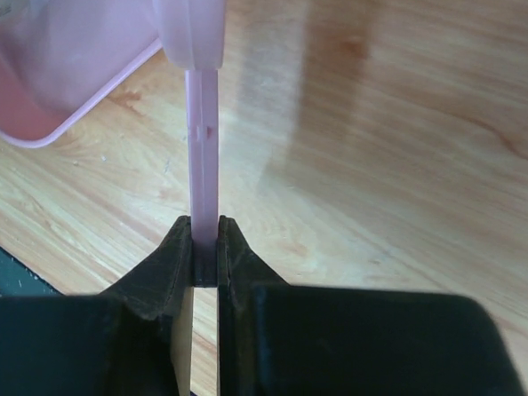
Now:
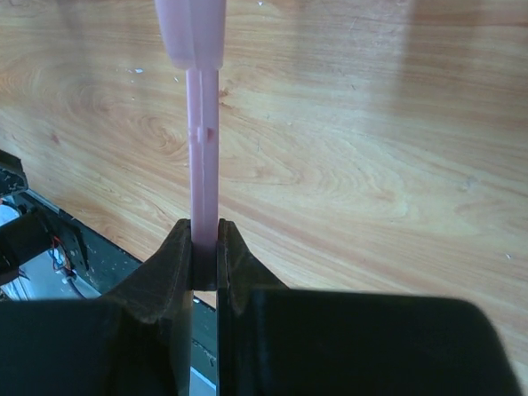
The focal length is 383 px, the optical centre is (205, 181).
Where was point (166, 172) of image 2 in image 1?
[50, 165]
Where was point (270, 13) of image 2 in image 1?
hidden
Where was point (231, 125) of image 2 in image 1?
[138, 135]
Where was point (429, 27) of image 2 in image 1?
[386, 95]
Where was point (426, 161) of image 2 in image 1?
[347, 227]
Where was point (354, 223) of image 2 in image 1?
hidden
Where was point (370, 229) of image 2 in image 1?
hidden
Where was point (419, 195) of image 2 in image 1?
[331, 257]
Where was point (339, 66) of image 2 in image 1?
[278, 106]
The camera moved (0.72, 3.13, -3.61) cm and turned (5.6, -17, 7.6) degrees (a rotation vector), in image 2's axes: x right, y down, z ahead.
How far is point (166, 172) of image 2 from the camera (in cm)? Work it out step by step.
In image 1: (50, 165)
Lens distortion: small
With the camera's turn undone = (50, 165) rotated by (-5.6, 17, -7.6) degrees = (173, 214)
Parallax in y = 214 - 172 = 42 px
Pixels from centre = 214 - 181 = 33 px
Depth = (focal length * move down - pixels from centre * move ahead) / parallax = (383 * 3.13 - 33 * (-3.61)) / 42 = (1198.79 - (-119.13)) / 42 = 1317.92 / 42 = 31.4 cm
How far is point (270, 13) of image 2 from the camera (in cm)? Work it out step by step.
In image 1: hidden, so can't triangulate
Depth by eye: about 18.7 cm
